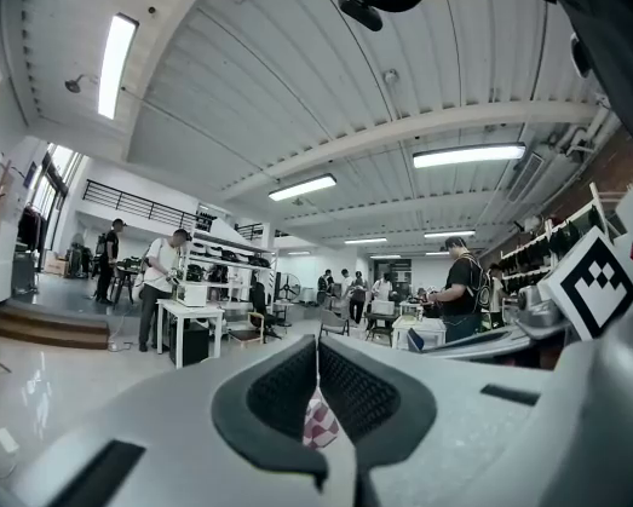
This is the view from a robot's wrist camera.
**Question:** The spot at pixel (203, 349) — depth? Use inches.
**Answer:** 75.2 in

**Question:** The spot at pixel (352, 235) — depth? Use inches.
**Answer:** 208.5 in

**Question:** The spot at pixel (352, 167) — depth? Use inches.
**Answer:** 98.9 in

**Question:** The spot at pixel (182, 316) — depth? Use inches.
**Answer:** 63.8 in

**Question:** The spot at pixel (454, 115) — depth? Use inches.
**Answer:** 48.0 in

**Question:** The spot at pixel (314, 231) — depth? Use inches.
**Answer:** 207.9 in

